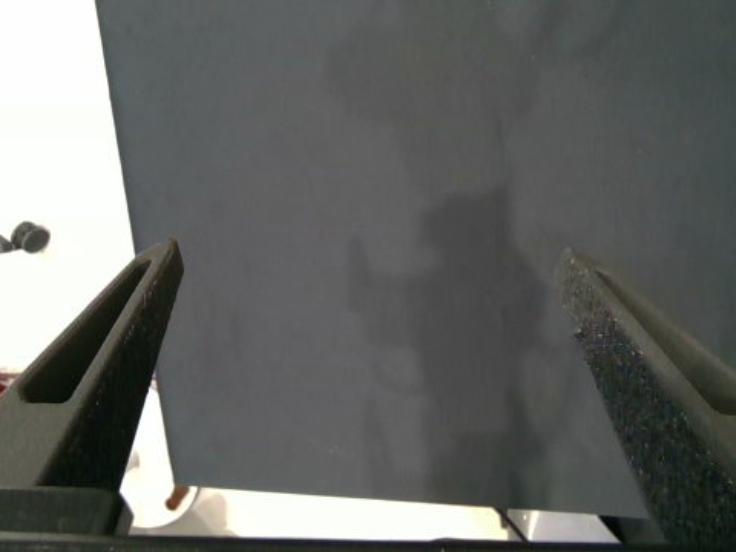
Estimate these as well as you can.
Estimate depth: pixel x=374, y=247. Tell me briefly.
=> Roughly 344mm from the viewpoint.
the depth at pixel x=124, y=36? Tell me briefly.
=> Somewhere near 347mm.
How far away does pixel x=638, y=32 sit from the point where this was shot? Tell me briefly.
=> That's 296mm.
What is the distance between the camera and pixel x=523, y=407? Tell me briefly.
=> Depth: 344mm.
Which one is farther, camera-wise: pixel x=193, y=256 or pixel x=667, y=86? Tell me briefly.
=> Pixel x=193, y=256, I'd say.
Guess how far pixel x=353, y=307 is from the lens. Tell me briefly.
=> Roughly 354mm.
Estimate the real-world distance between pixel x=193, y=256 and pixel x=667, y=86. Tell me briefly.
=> 326mm or so.
